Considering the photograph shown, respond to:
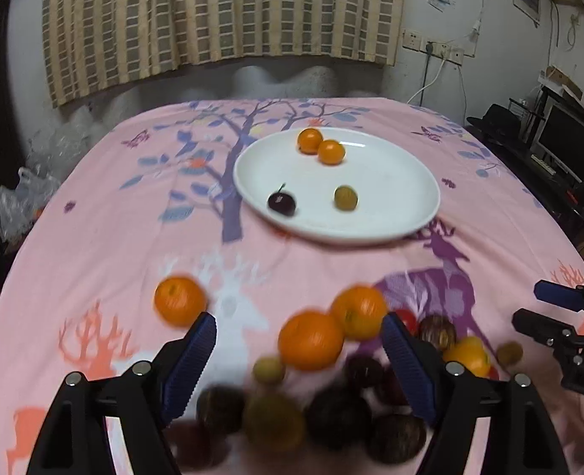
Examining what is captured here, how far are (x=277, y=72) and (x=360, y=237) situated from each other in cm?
92.9

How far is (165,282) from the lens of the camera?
185 millimetres

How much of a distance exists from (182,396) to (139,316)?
0.156 m

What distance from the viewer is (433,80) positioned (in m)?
0.904

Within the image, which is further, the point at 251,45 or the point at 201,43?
the point at 251,45

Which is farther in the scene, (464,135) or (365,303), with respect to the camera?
(464,135)

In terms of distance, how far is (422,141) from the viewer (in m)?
0.454

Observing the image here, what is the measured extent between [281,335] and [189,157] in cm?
32.8

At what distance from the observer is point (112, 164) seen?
37.0 cm

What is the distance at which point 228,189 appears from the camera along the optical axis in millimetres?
326

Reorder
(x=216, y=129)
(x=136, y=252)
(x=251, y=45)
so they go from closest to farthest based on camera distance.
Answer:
(x=136, y=252), (x=216, y=129), (x=251, y=45)

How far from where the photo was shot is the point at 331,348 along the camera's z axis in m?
0.153

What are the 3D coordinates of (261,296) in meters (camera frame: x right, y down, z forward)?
(-0.026, 0.049, 0.212)

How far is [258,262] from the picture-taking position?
23.8 centimetres

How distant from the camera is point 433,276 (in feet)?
0.730

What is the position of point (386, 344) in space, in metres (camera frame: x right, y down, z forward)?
(0.041, 0.045, 0.099)

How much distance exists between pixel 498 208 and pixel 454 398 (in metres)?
0.393

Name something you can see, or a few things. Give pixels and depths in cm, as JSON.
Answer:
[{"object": "small greenish fruit", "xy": [346, 198], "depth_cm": 27.7}, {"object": "dark cherry", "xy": [281, 203], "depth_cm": 26.1}, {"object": "white plate", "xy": [390, 183], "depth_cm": 33.8}, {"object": "pink tabletop", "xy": [103, 233], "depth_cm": 25.6}]
